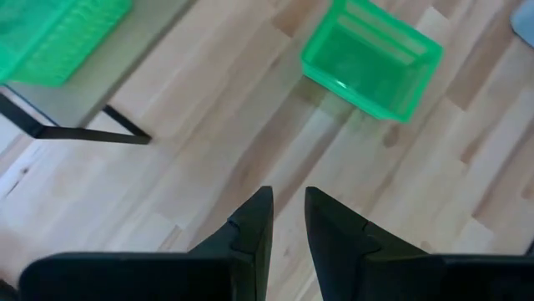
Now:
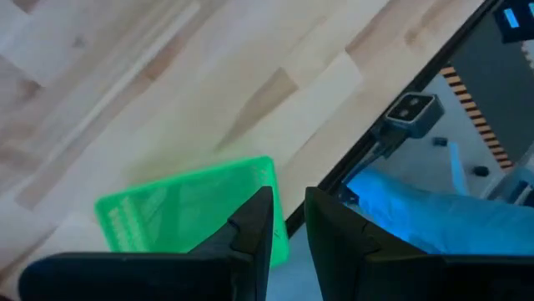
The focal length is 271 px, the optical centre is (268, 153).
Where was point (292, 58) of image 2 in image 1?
[430, 232]
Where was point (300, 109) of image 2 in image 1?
hidden
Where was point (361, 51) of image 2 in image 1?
[485, 214]
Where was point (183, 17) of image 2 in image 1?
hidden
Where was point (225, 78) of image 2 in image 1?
hidden
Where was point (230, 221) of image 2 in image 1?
on the gripper
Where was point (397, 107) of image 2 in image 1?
out of view
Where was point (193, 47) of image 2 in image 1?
hidden
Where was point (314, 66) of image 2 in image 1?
[449, 234]
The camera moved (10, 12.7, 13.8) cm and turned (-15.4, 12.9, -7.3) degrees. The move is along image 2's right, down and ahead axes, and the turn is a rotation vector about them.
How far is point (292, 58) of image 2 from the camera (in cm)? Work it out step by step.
Match in image 1: (430, 232)
Lens distortion: small
With the camera's turn undone = (430, 232) rotated by (15.4, -12.9, 7.3) degrees = (346, 167)
Shift in y = 167 − 58 = 109 px
Pixels from centre = 167 − 153 = 14 px
Depth = (focal length × move down − pixels from centre × move ahead) / shift = (271 × 12.7 − 14 × 13.8) / 109 = (3441.7 − 193.2) / 109 = 3248.5 / 109 = 29.8 cm
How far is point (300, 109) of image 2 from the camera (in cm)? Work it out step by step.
Match in image 1: hidden, so can't triangulate
Depth ≈ 31.0 cm
